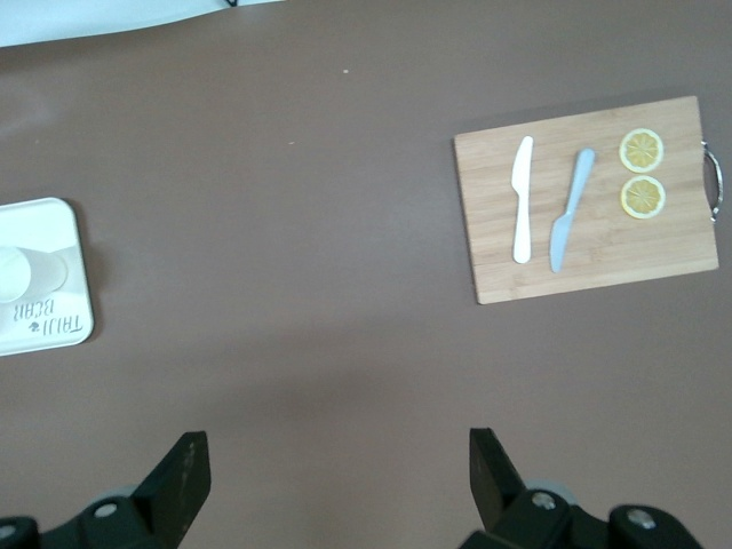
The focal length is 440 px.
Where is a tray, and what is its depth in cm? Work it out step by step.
Pixel: (69, 240)
Edge pixels: (26, 202), (48, 348)
Apparent span = √((48 - 26)² + (348 - 202)²) = 148 px
True span ≈ 22.1 cm
Distance = focal length × true span / apparent span = 440 × 22.1 / 148 = 65.7 cm
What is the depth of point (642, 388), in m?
0.624
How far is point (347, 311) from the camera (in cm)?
64.2
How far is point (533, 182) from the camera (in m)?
0.607
